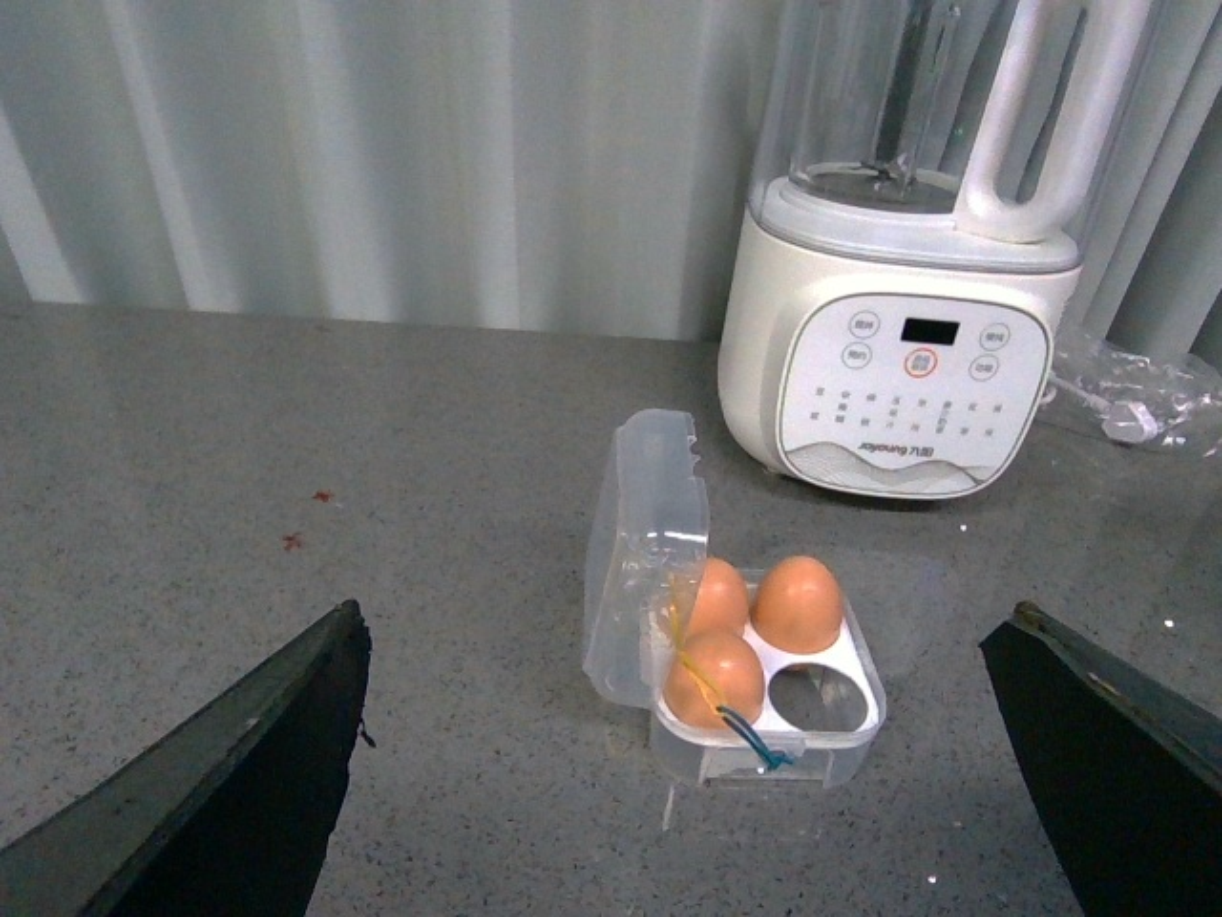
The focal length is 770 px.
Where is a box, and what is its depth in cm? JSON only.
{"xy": [825, 705], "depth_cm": 32.8}
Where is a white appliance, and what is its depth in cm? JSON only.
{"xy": [930, 142], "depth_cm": 50.9}
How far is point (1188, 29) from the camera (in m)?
0.55
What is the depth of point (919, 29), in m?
0.48
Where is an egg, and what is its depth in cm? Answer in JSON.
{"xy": [799, 600], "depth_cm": 34.4}
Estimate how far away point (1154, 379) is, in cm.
61.1
